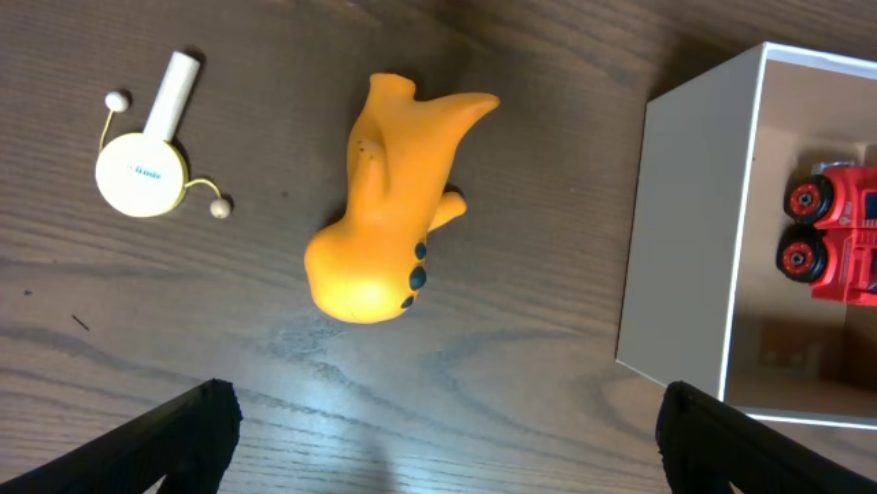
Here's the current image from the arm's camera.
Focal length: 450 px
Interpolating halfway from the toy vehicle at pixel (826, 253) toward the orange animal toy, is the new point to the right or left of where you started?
Left.

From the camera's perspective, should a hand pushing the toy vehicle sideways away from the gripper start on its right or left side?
Left.

